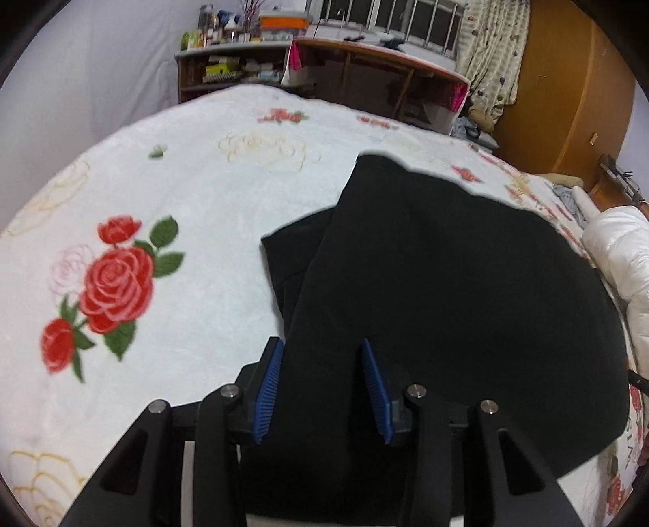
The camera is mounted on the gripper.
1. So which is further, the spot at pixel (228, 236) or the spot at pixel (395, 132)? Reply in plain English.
I think the spot at pixel (395, 132).
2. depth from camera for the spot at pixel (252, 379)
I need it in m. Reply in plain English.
About 0.081 m from the camera.
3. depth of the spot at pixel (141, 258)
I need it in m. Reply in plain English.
Close to 0.187 m.
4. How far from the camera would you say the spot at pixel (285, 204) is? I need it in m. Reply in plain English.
Approximately 0.287 m.
